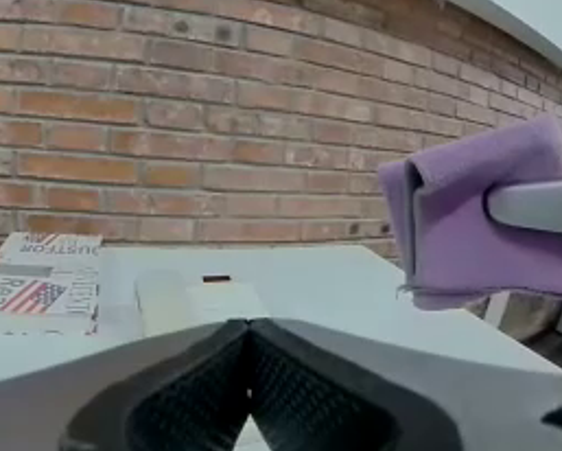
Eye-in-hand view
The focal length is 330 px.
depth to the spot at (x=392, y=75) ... 776 millimetres.
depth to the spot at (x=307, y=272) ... 673 millimetres.
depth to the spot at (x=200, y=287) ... 416 millimetres.
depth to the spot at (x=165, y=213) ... 653 millimetres.
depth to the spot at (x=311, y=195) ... 783 millimetres.
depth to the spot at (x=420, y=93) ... 832 millimetres.
